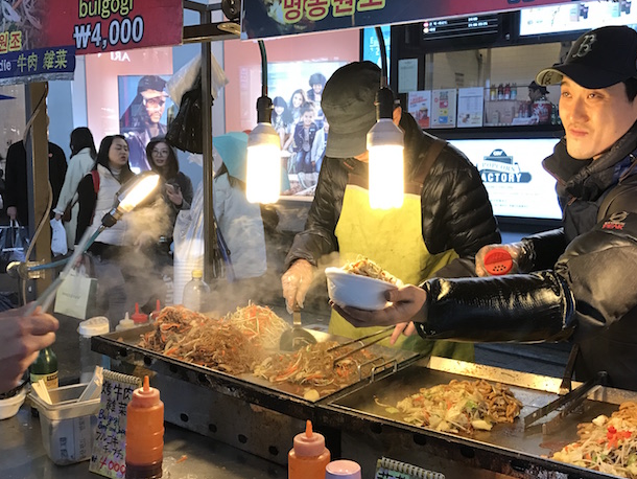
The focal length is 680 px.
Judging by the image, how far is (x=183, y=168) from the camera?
10.9 m

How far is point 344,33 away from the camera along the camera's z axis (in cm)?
878

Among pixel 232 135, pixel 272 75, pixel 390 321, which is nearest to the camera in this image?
pixel 390 321

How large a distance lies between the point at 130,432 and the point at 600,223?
5.42 feet

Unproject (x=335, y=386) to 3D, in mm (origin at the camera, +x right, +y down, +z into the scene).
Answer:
(65, 547, 2514)

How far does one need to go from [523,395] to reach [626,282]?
68cm

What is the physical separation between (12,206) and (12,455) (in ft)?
29.7

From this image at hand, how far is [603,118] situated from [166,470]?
2033 mm

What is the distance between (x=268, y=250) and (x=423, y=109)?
266 cm

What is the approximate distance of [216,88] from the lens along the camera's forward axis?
5752 mm

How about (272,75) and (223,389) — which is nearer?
(223,389)

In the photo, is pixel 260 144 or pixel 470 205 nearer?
pixel 260 144

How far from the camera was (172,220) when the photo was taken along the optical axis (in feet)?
26.5

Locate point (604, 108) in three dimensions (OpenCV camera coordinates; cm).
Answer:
(104, -48, 247)

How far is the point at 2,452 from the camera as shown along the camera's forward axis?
2655 mm

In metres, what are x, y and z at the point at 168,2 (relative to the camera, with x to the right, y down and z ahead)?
(-0.64, -1.01, 2.96)

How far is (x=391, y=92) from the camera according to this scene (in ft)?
8.36

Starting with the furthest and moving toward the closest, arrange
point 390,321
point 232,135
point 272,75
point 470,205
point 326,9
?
point 272,75, point 232,135, point 470,205, point 326,9, point 390,321

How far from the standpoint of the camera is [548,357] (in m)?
6.54

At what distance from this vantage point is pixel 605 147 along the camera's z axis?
2.52 metres

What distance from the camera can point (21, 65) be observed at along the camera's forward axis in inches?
141

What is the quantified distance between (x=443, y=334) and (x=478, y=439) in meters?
0.34

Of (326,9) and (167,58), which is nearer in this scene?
(326,9)
